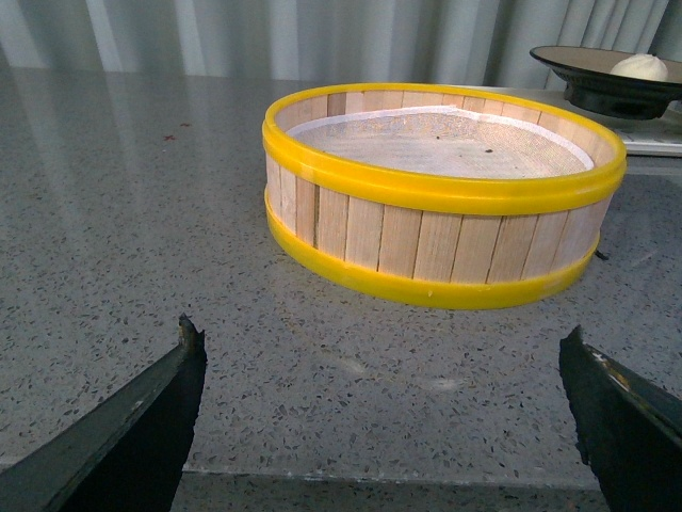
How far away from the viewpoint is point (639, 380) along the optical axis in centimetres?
8.1

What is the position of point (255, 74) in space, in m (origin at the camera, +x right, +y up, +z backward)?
(-0.150, 0.330, -0.743)

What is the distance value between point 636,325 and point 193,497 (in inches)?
8.28

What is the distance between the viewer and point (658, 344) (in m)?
0.196

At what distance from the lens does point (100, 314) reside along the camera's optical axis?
7.80 inches

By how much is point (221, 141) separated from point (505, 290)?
327 mm

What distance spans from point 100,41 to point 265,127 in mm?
633

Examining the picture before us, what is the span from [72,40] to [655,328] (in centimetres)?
87.9

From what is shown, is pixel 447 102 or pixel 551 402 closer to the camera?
pixel 551 402

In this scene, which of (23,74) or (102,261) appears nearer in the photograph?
(102,261)

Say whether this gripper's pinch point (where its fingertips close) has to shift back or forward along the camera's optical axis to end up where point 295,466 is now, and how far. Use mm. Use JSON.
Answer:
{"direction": "forward", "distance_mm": 37}

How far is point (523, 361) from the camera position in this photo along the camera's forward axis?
0.602 feet

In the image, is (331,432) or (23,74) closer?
(331,432)

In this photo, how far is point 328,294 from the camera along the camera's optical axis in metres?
0.218

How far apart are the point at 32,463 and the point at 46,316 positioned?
0.162 metres

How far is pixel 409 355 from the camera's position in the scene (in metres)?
0.184

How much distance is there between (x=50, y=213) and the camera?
282 mm

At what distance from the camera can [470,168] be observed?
0.306 meters

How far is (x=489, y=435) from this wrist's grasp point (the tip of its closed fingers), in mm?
78

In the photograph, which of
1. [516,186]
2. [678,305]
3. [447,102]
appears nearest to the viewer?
[516,186]

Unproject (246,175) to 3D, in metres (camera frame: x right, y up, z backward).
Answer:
(-0.078, 0.072, -0.353)

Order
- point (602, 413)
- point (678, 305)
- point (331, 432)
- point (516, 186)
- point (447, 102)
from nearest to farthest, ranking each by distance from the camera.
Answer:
1. point (602, 413)
2. point (331, 432)
3. point (516, 186)
4. point (678, 305)
5. point (447, 102)

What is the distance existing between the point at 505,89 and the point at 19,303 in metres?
0.706

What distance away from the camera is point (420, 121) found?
0.368 m

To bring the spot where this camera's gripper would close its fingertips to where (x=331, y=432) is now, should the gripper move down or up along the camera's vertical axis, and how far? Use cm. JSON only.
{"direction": "down", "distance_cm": 3.9}

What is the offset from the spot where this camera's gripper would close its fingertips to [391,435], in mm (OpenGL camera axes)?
(9, -40, -48)

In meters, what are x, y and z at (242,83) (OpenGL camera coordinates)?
(-0.163, 0.296, -0.704)
